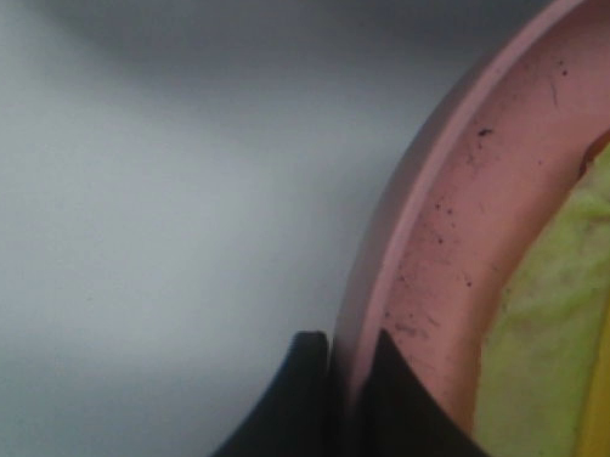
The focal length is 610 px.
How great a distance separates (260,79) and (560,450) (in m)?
0.183

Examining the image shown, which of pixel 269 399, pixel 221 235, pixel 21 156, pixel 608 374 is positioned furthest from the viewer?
pixel 221 235

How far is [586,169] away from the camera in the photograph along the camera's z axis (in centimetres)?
13.3

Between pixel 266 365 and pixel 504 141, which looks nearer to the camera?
pixel 504 141

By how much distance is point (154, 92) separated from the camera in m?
0.236

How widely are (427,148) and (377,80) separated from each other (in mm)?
180

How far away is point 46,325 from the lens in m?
0.223

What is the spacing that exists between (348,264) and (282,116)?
71 millimetres

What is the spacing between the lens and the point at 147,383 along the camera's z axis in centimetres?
23.7

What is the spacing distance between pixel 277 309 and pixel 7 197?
0.109m

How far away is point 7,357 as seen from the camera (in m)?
0.218

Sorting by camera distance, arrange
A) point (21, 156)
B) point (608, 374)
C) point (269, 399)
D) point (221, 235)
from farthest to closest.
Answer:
point (221, 235)
point (21, 156)
point (608, 374)
point (269, 399)

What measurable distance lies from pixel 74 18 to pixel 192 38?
0.042m

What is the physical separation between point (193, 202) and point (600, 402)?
6.56 inches

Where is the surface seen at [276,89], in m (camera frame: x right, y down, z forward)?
(-0.012, -0.059, 0.255)

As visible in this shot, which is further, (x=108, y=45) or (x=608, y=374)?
(x=108, y=45)

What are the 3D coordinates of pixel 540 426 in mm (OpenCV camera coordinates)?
(48, 40, 122)

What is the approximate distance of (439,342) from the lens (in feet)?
0.425

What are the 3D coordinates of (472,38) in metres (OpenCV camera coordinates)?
(0.082, -0.093, 0.293)

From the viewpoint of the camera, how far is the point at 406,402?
3.46 inches

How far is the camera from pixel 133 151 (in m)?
0.233

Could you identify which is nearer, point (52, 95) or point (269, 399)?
point (269, 399)

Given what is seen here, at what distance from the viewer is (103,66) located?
22.8 centimetres
